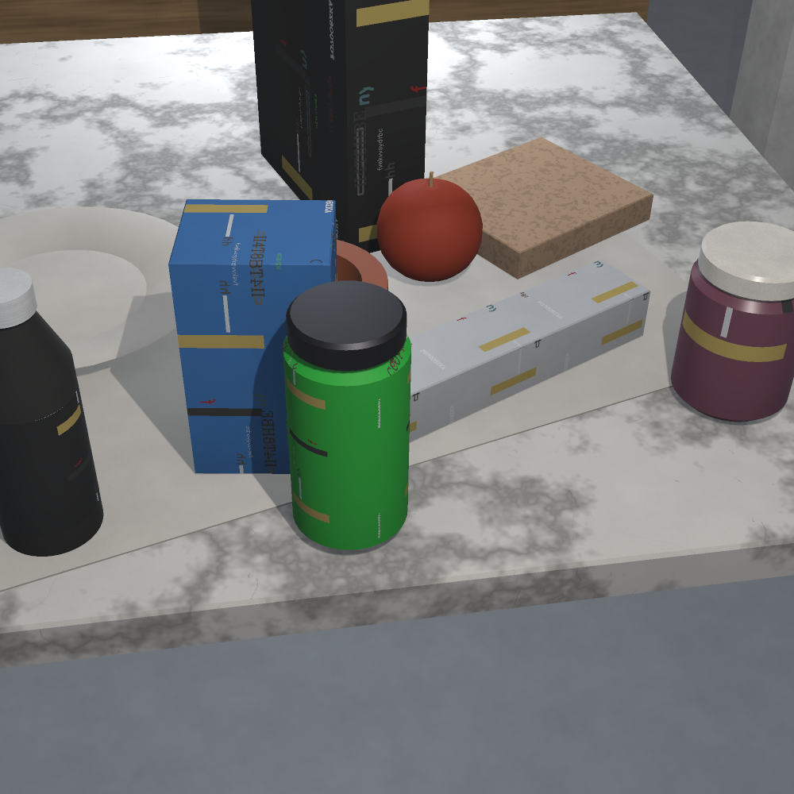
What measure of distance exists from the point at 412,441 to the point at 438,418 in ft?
0.07

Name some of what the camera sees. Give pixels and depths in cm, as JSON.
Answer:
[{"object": "box", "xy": [243, 321], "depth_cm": 57.9}]

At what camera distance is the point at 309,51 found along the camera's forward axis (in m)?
0.78

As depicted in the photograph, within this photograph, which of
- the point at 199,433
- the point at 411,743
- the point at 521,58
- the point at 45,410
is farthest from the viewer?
the point at 411,743

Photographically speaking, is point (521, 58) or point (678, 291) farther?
point (521, 58)

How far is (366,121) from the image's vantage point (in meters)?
0.76

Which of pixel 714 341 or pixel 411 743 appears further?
pixel 411 743

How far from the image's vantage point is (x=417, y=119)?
776 mm

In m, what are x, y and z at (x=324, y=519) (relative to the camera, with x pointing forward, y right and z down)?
(0.580, -0.036, 0.060)

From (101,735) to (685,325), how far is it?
1.12 meters

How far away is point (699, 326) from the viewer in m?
0.65

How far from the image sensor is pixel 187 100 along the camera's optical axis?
3.342 feet

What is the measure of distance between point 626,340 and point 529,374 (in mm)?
81

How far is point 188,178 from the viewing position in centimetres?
90.8

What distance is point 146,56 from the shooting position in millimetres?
1092

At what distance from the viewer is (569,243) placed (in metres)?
0.81

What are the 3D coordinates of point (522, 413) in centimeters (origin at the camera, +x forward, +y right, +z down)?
(68.6, 7.3, 0.9)

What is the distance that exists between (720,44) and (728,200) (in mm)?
2702
